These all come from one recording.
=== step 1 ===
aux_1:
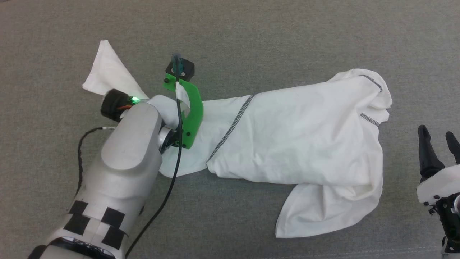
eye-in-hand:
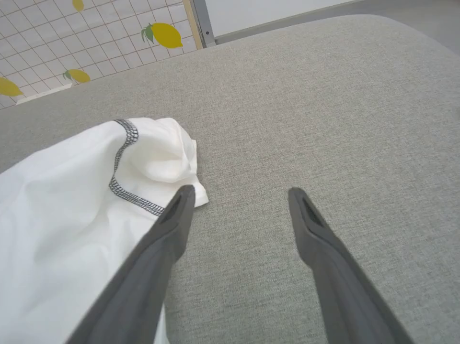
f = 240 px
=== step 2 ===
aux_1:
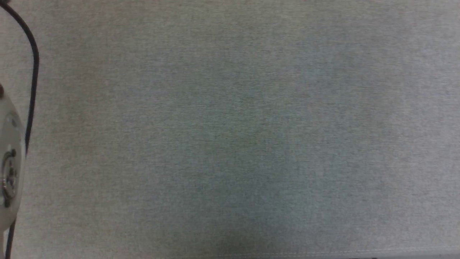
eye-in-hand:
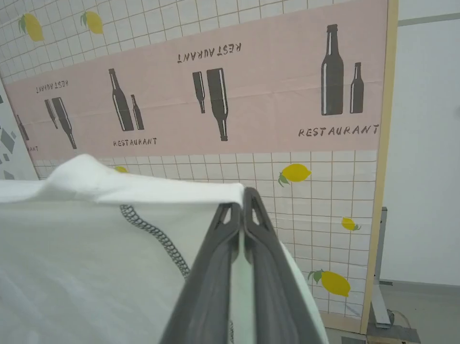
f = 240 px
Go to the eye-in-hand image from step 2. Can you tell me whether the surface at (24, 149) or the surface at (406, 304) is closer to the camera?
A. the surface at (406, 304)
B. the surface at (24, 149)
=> A. the surface at (406, 304)
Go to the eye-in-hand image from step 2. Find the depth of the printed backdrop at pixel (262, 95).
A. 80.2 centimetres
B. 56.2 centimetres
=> B. 56.2 centimetres
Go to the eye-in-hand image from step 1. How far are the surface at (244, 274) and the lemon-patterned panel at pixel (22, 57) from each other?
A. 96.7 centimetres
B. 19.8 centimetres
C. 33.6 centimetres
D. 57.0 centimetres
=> A. 96.7 centimetres
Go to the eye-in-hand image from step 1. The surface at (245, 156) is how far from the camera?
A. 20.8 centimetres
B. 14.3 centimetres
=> A. 20.8 centimetres
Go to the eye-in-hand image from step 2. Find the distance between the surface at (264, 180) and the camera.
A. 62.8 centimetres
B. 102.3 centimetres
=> A. 62.8 centimetres
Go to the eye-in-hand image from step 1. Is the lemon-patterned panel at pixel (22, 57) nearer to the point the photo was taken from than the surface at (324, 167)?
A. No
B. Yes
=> A. No
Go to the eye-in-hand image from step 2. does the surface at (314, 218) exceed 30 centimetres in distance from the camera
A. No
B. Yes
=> B. Yes
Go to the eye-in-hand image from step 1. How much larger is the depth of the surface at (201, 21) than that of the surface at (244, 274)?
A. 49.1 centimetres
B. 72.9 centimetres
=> B. 72.9 centimetres
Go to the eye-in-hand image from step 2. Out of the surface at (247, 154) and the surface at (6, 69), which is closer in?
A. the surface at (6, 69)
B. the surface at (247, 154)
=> B. the surface at (247, 154)
